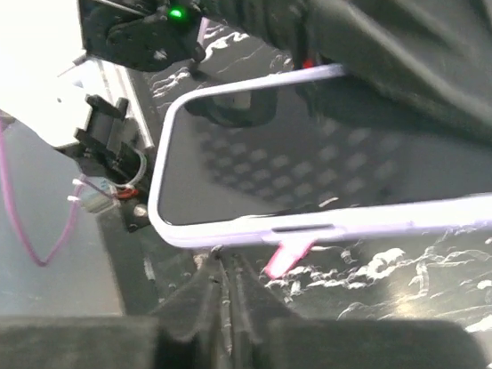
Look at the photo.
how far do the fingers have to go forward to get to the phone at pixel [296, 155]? 1.8 cm
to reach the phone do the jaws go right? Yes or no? yes
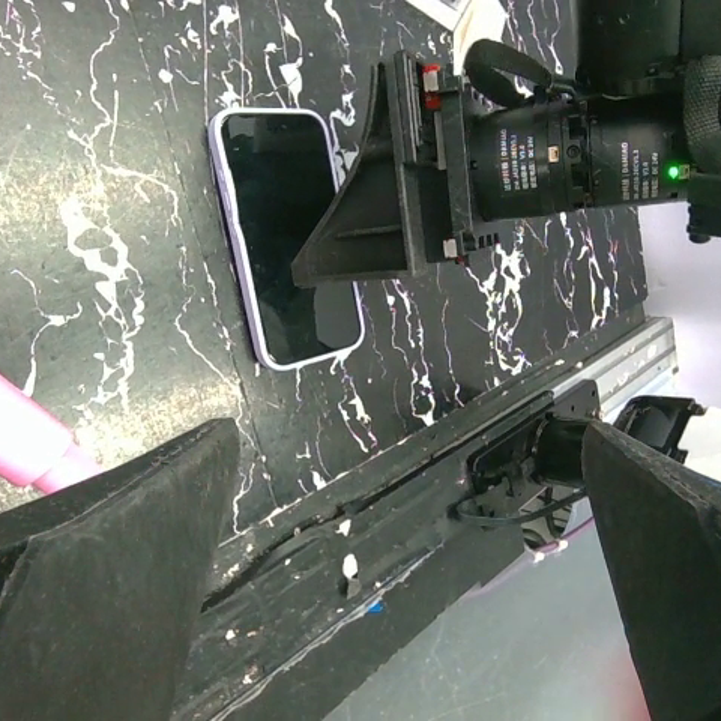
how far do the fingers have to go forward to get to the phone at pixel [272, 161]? 23.6 cm
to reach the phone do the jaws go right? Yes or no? no
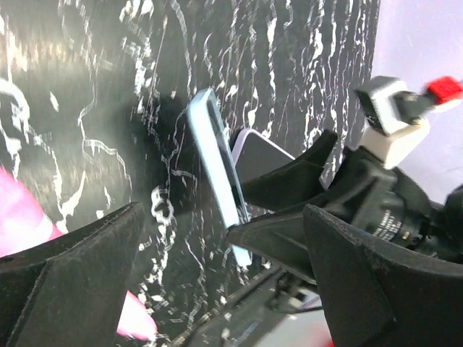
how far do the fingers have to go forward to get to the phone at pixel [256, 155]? 17.1 cm
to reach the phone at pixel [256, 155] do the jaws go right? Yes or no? yes
